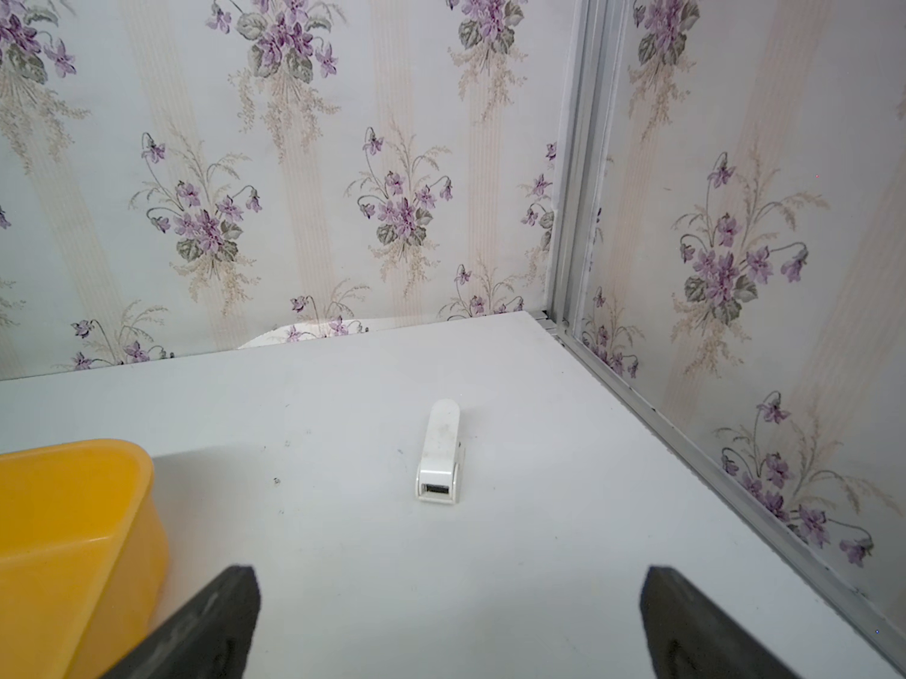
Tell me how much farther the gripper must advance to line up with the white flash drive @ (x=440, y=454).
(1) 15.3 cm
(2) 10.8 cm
(1) 15.3 cm
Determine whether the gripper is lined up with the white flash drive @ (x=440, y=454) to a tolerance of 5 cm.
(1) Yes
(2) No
(2) No
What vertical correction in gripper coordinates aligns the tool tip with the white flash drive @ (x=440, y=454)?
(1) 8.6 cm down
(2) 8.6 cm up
(1) 8.6 cm down
